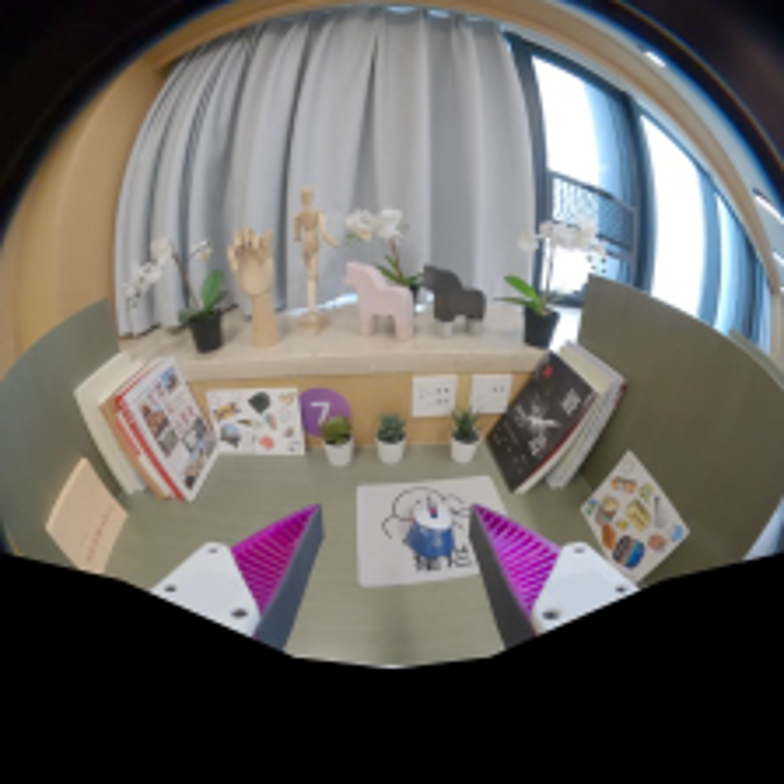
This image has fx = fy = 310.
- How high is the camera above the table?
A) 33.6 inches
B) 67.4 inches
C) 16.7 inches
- C) 16.7 inches
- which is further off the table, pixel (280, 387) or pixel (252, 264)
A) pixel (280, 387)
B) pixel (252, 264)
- B) pixel (252, 264)
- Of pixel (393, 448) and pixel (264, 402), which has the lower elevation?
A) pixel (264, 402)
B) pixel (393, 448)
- B) pixel (393, 448)
